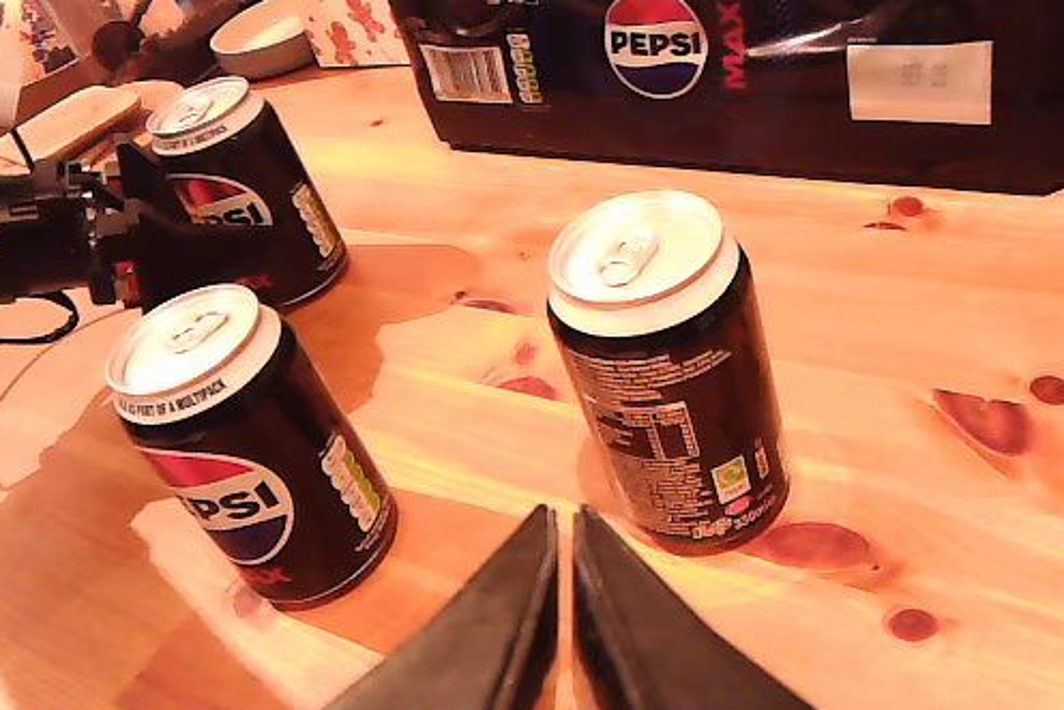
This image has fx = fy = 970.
Which would the camera see as farther away: the bottom can near [222, 400] or the bowl?
a: the bottom can
b: the bowl
b: the bowl
will need to grip the bottom can near [222, 400], how wide is it
a: 6.1 centimetres
b: 2.9 centimetres
a: 6.1 centimetres
The bottom can near [222, 400]: how long?
a: 2.2 centimetres
b: 6.9 centimetres
c: 3.9 centimetres
d: 12.3 centimetres
d: 12.3 centimetres
